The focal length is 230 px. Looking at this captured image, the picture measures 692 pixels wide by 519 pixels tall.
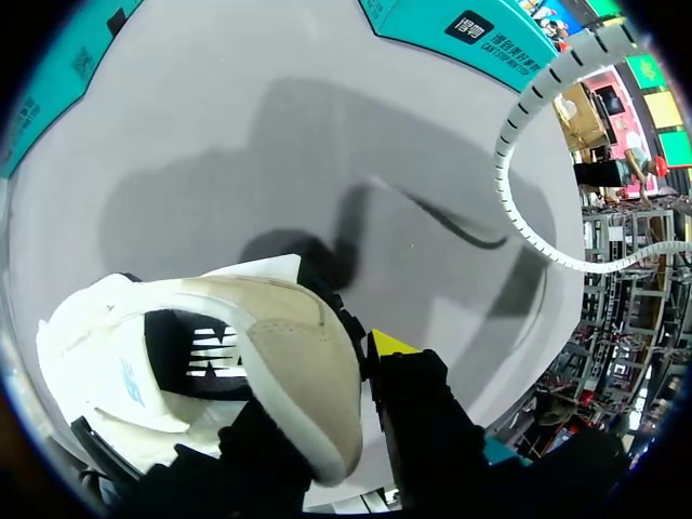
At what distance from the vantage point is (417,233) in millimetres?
202

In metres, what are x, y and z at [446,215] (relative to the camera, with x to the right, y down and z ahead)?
(0.094, -0.033, 0.213)

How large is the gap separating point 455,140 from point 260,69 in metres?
0.220

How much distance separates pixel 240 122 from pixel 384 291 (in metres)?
0.189

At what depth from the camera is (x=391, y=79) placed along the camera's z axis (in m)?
0.197

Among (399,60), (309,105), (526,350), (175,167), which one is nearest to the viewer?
(175,167)

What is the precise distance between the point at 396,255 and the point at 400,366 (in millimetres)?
122

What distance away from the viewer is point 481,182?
231mm

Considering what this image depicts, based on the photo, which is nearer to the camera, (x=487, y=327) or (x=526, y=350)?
(x=487, y=327)

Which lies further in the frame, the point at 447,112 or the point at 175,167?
the point at 447,112

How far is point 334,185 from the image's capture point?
179mm

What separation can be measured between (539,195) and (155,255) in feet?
1.654

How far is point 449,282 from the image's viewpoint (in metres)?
0.214

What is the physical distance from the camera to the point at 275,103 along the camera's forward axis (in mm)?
162

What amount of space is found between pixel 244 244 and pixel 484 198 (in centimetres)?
25.4

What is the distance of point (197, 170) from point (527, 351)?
50.3 centimetres

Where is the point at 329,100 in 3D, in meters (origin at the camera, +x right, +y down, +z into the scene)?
(-0.020, -0.135, 0.177)

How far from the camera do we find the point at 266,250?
16.3 cm

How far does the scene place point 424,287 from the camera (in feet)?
0.670

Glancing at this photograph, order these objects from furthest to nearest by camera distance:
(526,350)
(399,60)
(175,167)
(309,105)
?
(526,350) → (399,60) → (309,105) → (175,167)

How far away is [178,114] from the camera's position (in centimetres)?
13.4

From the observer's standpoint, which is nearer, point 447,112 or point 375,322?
point 375,322

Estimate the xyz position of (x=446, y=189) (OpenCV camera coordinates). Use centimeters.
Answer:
(9.6, -6.0, 21.3)
